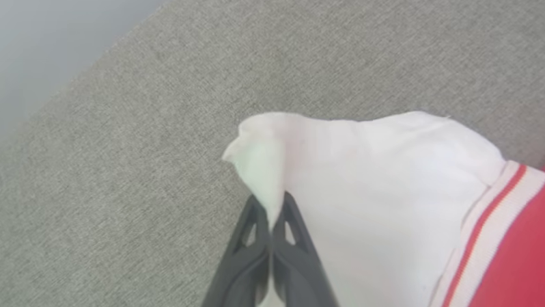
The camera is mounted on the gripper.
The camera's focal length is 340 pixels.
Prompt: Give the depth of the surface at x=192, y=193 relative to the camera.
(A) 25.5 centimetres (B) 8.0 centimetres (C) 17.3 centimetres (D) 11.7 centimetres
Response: C

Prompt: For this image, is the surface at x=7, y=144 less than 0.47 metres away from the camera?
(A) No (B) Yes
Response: B

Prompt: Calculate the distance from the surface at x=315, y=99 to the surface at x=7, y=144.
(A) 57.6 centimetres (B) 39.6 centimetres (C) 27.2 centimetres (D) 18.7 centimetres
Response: D

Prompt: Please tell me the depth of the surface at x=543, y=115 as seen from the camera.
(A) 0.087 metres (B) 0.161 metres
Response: B

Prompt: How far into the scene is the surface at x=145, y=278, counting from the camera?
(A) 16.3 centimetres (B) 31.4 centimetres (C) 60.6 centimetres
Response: A

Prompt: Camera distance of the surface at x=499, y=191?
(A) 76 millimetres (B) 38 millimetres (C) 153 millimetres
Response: C

